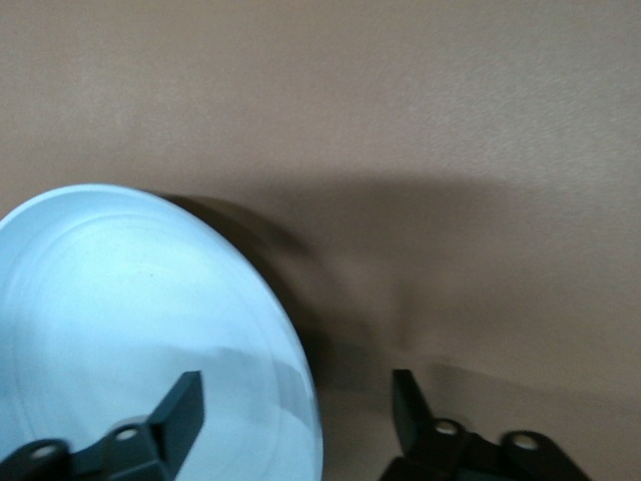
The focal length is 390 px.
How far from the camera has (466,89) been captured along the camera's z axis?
143 mm

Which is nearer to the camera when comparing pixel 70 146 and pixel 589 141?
pixel 589 141

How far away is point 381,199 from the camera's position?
6.22 inches

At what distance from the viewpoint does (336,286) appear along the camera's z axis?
0.554 feet

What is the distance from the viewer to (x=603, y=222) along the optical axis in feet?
0.449

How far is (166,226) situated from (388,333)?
0.112 metres

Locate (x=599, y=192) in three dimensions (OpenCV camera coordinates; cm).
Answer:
(9.8, -1.7, 13.6)

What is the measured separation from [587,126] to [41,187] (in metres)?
0.256

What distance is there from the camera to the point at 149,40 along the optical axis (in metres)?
0.176

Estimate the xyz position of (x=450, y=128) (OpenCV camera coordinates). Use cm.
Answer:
(4.8, -4.3, 14.6)

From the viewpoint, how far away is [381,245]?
0.161 m

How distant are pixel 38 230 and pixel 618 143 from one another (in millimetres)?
252

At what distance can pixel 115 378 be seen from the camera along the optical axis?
0.208 metres

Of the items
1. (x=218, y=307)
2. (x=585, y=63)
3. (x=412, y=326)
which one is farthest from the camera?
(x=218, y=307)

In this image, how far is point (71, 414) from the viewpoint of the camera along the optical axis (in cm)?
21.7

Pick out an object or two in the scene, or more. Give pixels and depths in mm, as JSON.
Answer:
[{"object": "light blue plate", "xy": [130, 301], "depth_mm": 198}]

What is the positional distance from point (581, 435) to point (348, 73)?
0.554ft

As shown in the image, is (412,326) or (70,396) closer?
(412,326)
